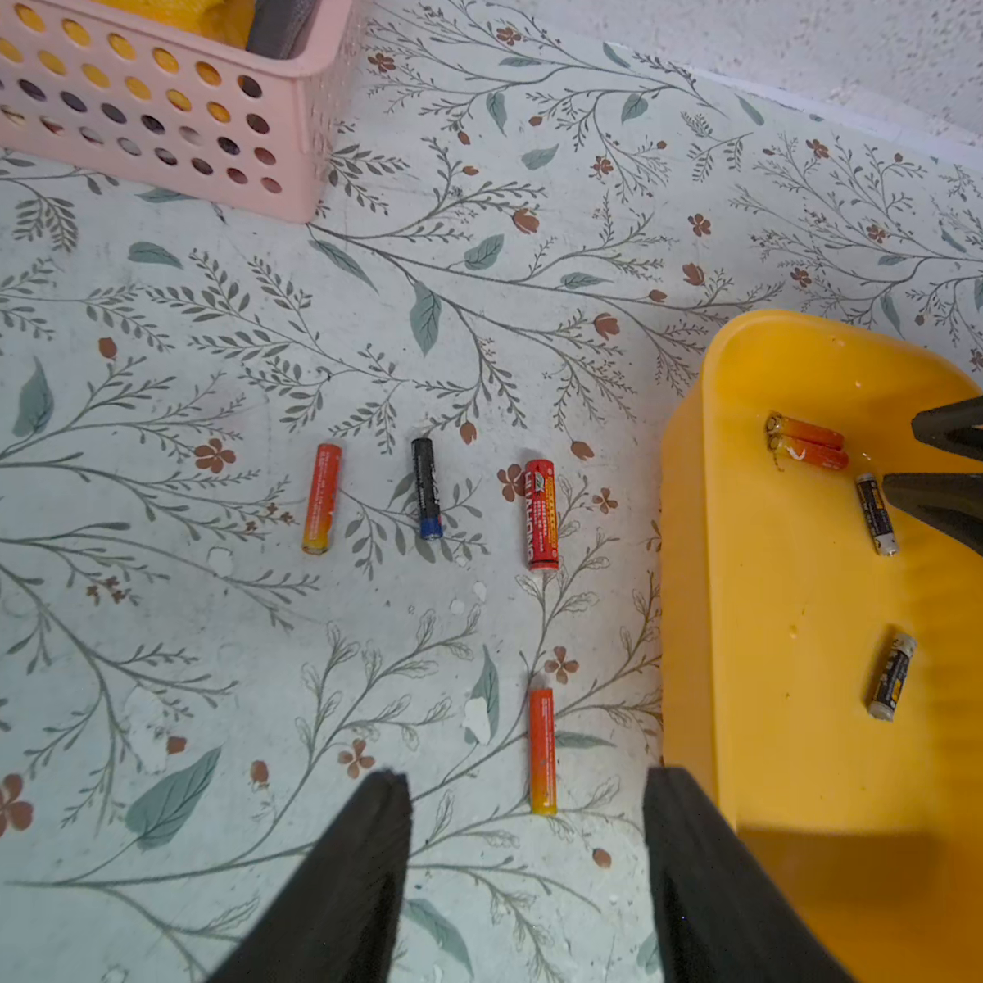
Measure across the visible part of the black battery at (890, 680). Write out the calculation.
Actual size ≈ 4.3 cm
Endpoints: (879, 718), (905, 634)
Apparent size = √((905 - 879)² + (718 - 634)²) = 88 px
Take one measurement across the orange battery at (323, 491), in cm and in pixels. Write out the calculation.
Actual size ≈ 4.4 cm
Endpoints: (314, 554), (330, 444)
Apparent size = √((330 - 314)² + (554 - 444)²) = 111 px
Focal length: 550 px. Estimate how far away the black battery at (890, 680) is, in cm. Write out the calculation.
Distance = focal length × actual size / apparent size = 550 × 4.3 / 88 = 26.9 cm
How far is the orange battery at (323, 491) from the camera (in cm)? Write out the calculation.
Distance = focal length × actual size / apparent size = 550 × 4.4 / 111 = 21.8 cm
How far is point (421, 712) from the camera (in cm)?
21.5
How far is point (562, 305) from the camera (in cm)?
29.8
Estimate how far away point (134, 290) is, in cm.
24.3
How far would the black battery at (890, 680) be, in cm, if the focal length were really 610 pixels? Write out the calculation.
Distance = focal length × actual size / apparent size = 610 × 4.3 / 88 = 29.8 cm
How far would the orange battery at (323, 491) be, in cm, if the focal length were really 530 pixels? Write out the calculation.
Distance = focal length × actual size / apparent size = 530 × 4.4 / 111 = 21.0 cm
